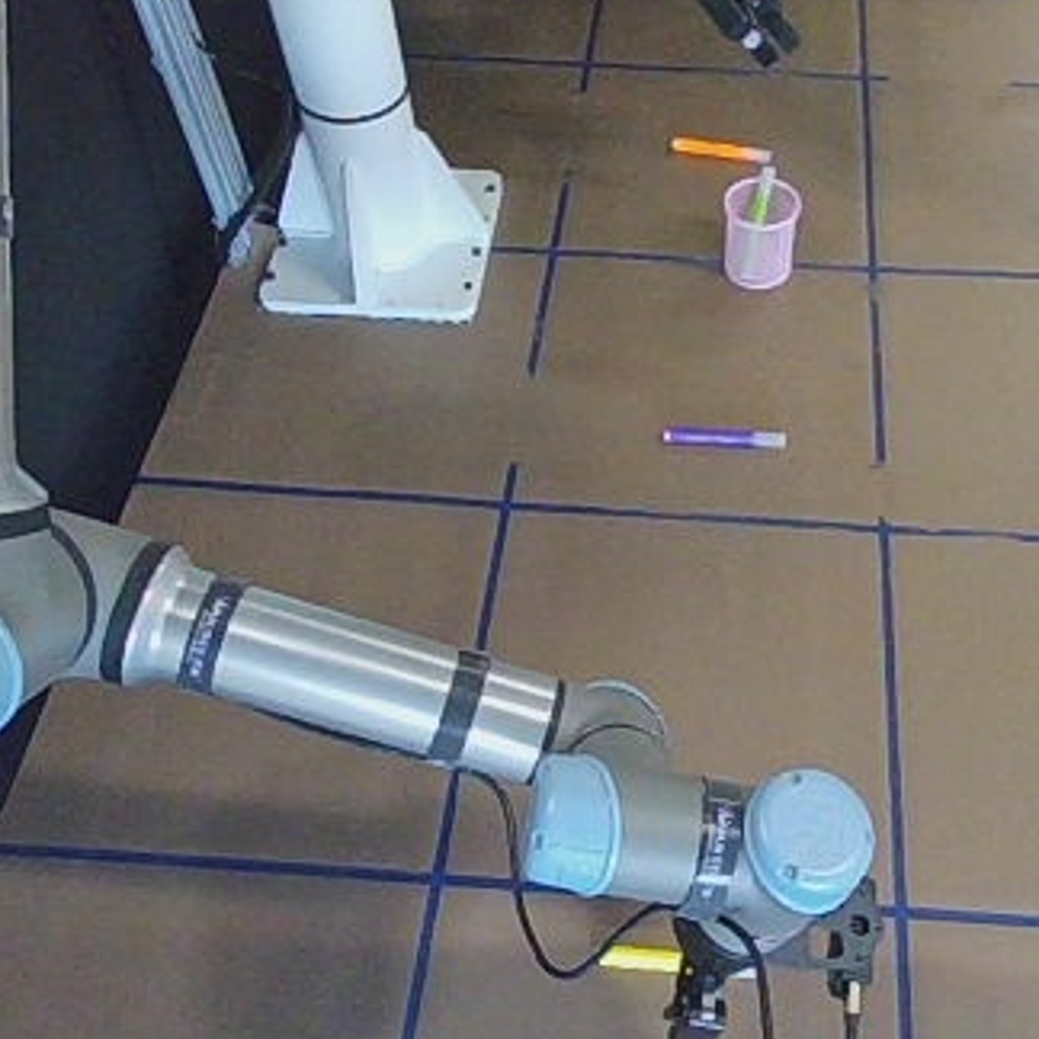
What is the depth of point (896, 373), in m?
1.365
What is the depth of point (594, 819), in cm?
65.6
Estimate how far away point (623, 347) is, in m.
1.391
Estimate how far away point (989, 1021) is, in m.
0.956
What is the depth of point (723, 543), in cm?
122.4
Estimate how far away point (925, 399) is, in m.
1.344
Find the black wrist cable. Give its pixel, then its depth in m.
(524, 934), 1.000 m
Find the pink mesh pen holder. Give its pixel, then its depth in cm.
(758, 235), 140.8 cm
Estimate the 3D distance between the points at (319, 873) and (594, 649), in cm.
32.3
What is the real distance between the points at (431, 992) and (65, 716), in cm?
44.8
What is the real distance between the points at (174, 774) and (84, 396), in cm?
51.1
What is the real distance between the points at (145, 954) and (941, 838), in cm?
68.2
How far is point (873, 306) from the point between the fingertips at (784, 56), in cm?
30.7
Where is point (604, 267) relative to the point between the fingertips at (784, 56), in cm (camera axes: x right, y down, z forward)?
-20.3, 18.9, 17.2
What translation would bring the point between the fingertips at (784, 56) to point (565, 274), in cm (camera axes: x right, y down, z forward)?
-25.0, 19.8, 16.7
